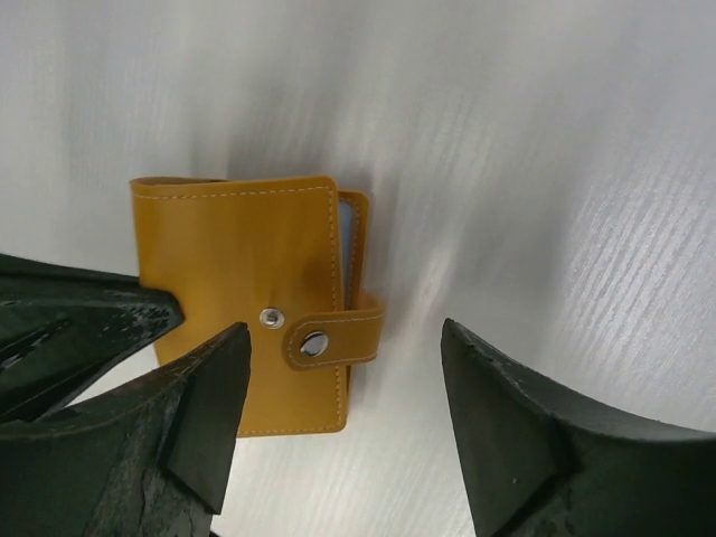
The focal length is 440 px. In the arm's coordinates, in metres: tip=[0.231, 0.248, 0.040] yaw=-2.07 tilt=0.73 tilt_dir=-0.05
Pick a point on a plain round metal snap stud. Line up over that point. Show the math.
Plain round metal snap stud: pixel (314, 346)
Spot straight below the gripper: (354, 324)
Offset right in the picture ≈ -0.014 m
Offset up in the picture ≈ -0.009 m
Picture right, in the arm's axes = (cos(yaw), sin(yaw)) = (cos(-2.07), sin(-2.07)) = (-0.479, -0.878)
Picture up, in the arm's axes = (-sin(yaw), cos(yaw)) = (0.878, -0.479)
Move = offset right × picture right + offset up × picture up = -0.014 × (-0.479, -0.878) + (-0.009) × (0.878, -0.479) = (-0.001, 0.017) m
Goal = tip + move = (0.231, 0.248) + (-0.001, 0.017) = (0.230, 0.265) m
Length of the move = √((-0.001)² + 0.017²) = 0.017 m
Lined up to begin with (within 0.02 m)? 0.017 < 0.02, so yes
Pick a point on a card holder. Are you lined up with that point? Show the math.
Card holder: pixel (254, 252)
Spot straight below the gripper: (354, 324)
Offset right in the picture ≈ -0.032 m
Offset up in the picture ≈ 0.026 m
Picture right, in the arm's axes = (cos(yaw), sin(yaw)) = (cos(-2.07), sin(-2.07)) = (-0.479, -0.878)
Picture up, in the arm's axes = (-sin(yaw), cos(yaw)) = (0.878, -0.479)
Move = offset right × picture right + offset up × picture up = -0.032 × (-0.479, -0.878) + 0.026 × (0.878, -0.479) = (0.038, 0.016) m
Goal = tip + move = (0.231, 0.248) + (0.038, 0.016) = (0.269, 0.264) m
Length of the move = √(0.038² + 0.016²) = 0.041 m
Lined up (within 0.02 m)? 0.041 ≥ 0.02, so no
